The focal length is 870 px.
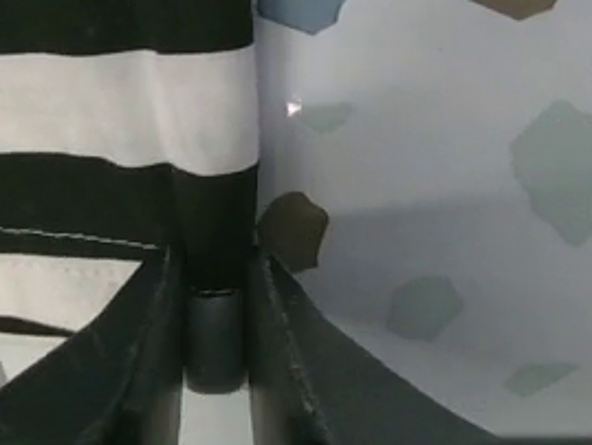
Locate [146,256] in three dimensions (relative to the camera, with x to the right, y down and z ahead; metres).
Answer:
(-0.026, 0.006, 0.150)

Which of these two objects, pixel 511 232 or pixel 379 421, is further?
pixel 511 232

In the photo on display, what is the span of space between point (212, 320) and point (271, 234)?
18mm

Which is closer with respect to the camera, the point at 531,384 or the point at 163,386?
the point at 163,386

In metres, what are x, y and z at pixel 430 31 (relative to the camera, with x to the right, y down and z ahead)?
(0.020, -0.028, 0.128)

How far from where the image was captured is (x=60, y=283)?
16.0 cm

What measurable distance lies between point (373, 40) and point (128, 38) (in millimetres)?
38

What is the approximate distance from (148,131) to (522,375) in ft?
0.240

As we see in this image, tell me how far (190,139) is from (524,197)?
0.052 m

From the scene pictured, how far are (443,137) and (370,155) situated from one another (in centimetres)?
1.2

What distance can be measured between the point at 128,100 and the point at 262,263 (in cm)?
3.5

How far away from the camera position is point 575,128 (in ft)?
0.418

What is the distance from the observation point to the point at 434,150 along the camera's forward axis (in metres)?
0.135

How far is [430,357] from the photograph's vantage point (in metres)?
0.150

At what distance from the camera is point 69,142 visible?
14.7cm

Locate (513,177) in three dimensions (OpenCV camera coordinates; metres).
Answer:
(0.032, -0.007, 0.133)

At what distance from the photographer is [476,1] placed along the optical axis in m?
0.124

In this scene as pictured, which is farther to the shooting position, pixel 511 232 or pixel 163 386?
pixel 511 232

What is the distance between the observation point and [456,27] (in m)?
0.126

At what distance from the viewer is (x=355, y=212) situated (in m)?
0.144

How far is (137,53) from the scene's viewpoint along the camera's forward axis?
135mm
